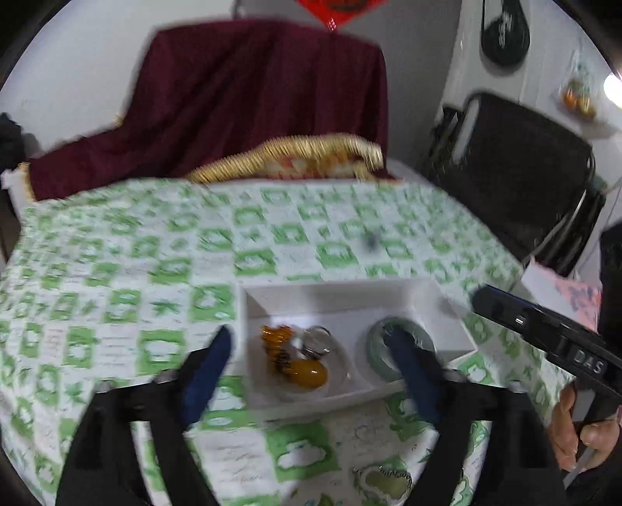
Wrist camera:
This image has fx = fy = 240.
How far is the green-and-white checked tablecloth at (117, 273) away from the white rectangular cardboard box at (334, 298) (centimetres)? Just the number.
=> 24.0
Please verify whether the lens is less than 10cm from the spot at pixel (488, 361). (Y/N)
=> N
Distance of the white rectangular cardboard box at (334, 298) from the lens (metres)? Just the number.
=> 0.209
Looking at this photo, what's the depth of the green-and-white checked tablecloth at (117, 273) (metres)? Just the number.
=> 0.203
